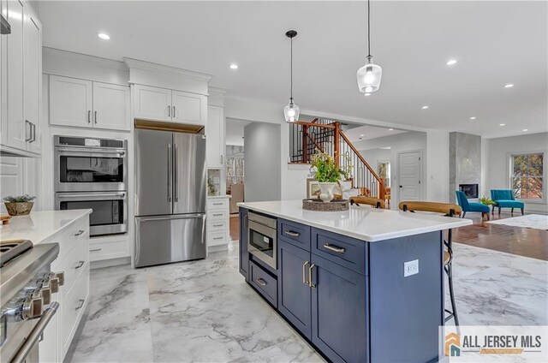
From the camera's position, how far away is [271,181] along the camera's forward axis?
5.88m

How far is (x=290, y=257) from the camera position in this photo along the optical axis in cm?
196

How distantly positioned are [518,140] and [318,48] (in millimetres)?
10552

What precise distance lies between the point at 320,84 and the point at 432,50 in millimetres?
1615

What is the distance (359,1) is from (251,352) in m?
2.93

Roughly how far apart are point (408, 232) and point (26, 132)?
2.53 m

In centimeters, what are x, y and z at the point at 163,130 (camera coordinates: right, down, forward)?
(-169, -78, 395)

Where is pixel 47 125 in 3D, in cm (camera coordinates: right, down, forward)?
(-270, -67, 309)

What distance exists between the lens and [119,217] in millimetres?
3416

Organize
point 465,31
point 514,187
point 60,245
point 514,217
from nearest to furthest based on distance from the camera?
1. point 60,245
2. point 465,31
3. point 514,217
4. point 514,187

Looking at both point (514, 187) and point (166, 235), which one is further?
point (514, 187)

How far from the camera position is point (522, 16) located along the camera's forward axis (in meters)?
2.50

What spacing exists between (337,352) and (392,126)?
7.13m

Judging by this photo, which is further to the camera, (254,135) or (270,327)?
(254,135)

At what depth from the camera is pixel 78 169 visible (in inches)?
127

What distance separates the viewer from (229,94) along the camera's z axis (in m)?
4.77

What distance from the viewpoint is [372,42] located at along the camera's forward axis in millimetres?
2961

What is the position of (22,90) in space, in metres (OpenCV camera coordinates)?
(-1.68, -0.61, 1.73)

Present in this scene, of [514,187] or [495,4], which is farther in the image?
[514,187]

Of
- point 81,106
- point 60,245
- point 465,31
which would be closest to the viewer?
point 60,245

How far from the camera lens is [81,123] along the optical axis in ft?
10.6

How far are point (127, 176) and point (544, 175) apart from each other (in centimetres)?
1242

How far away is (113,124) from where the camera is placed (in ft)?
11.1
